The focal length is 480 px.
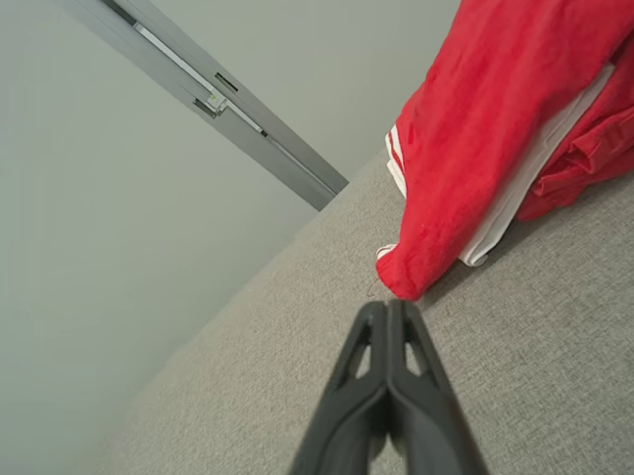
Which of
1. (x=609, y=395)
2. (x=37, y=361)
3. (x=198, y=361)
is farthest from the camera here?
(x=37, y=361)

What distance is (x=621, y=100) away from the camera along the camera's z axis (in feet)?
0.609

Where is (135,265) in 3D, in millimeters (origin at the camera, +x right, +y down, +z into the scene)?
(-285, 47, 799)

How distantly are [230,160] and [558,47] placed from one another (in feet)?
1.995

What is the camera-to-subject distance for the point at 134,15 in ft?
2.120

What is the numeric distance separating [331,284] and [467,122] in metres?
0.153

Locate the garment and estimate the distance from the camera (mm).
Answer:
[607,71], 183 mm

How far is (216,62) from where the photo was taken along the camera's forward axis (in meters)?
0.682

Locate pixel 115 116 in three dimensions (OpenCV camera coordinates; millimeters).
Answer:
(-272, -164, 701)

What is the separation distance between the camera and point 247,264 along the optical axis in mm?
829

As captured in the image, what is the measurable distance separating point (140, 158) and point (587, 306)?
668mm

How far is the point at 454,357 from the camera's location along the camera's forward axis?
0.217 metres

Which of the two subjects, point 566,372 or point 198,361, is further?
point 198,361

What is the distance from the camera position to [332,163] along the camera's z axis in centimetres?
76.7

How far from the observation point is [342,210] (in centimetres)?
41.2

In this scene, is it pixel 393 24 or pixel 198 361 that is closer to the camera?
pixel 198 361

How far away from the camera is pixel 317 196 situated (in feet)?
2.590

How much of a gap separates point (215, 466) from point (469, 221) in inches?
9.00
